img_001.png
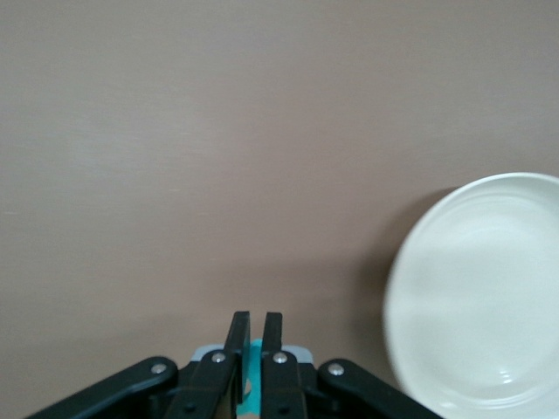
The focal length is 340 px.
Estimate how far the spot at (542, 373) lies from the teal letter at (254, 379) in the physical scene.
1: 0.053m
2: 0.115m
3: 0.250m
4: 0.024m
3
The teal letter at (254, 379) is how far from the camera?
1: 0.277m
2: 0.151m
2
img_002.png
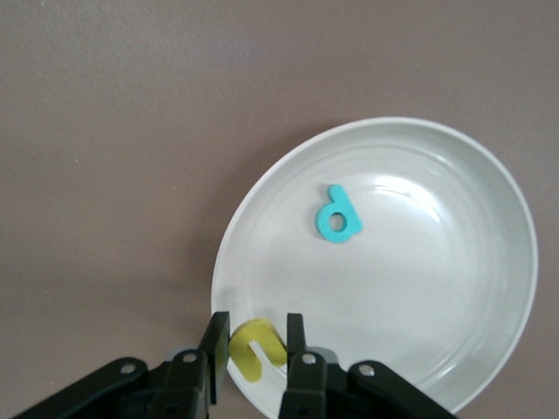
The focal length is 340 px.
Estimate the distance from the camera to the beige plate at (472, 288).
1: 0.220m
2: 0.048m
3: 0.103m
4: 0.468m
1
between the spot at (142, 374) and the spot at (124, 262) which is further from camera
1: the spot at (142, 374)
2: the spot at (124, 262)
2
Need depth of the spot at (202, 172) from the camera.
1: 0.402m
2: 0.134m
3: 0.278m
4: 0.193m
4
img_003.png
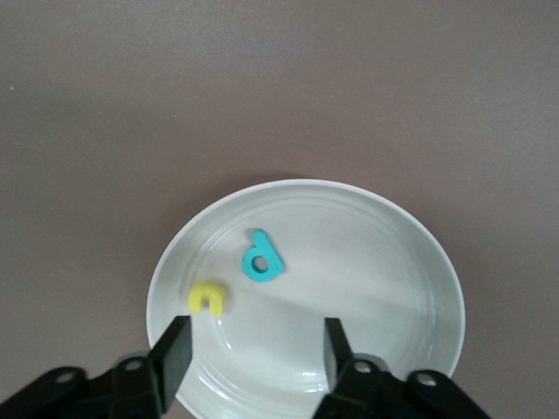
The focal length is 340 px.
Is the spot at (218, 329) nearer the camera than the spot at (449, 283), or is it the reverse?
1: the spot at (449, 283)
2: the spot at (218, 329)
1
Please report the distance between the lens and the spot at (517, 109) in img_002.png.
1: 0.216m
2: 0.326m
1
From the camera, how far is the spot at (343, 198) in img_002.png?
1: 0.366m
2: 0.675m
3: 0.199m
3
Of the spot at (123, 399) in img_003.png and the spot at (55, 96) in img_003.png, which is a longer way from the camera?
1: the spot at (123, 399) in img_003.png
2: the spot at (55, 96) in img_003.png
2
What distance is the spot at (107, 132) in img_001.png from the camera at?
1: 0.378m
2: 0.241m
2
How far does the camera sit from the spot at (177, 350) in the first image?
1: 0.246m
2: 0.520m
1
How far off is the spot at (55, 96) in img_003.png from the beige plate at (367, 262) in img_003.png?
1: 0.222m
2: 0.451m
1
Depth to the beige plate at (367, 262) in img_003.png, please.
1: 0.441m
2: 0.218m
2
